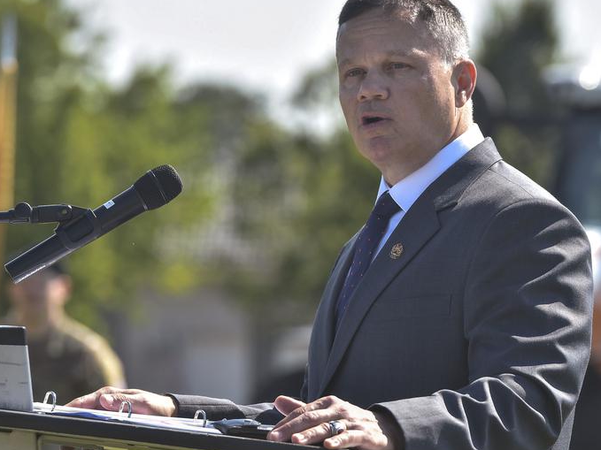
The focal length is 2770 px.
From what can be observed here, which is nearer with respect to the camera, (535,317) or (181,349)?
(535,317)

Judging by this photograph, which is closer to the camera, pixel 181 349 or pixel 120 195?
pixel 120 195

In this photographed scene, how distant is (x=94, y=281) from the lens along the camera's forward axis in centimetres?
3401

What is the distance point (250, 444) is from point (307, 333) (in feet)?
125

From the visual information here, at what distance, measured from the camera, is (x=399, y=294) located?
5388 mm

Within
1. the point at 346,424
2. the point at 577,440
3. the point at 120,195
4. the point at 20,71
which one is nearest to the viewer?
the point at 346,424

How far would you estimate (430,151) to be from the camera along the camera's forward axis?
5.77 m

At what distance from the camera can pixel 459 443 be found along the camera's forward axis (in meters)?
4.62

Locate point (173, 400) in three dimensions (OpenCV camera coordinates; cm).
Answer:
(-25, 35, 559)

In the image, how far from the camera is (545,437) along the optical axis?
4830 mm

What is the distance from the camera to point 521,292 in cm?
498

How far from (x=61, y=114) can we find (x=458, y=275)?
27.8m

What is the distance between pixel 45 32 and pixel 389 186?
2691 cm

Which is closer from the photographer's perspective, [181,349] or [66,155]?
[66,155]

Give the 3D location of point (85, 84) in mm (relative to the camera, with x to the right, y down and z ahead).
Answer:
(-2810, -1839, 36267)

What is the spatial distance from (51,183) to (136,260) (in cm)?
583

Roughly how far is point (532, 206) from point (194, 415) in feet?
2.77

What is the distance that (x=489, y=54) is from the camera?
3984 cm

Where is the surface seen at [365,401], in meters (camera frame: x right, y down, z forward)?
(0.13, 0.35, 5.44)

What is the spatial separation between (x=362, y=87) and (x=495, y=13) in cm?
3565

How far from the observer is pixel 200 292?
190ft

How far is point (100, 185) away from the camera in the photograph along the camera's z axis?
33.6 m

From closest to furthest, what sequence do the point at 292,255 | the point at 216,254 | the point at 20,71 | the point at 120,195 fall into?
the point at 120,195, the point at 20,71, the point at 292,255, the point at 216,254
